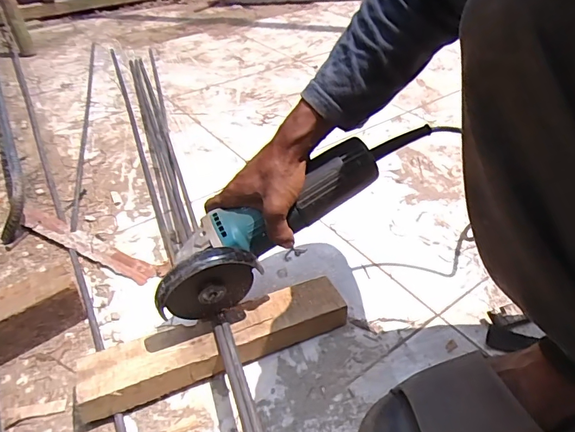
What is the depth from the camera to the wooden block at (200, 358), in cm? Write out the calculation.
Opposite edges: (76, 393), (342, 299)
Real size across the view ≈ 32.2 cm
Size in pixels = sqrt((342 - 76)^2 + (393 - 299)^2) = 282 px
Focal length ≈ 430 px
Depth = focal length * real size / size in pixels = 430 * 32.2 / 282 = 49.1 cm
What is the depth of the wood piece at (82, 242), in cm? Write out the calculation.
Opposite edges: (24, 213), (154, 277)
Real size across the view ≈ 21.9 cm
Size in pixels = sqrt((154 - 24)^2 + (277 - 213)^2) = 145 px
Depth = focal length * real size / size in pixels = 430 * 21.9 / 145 = 64.9 cm
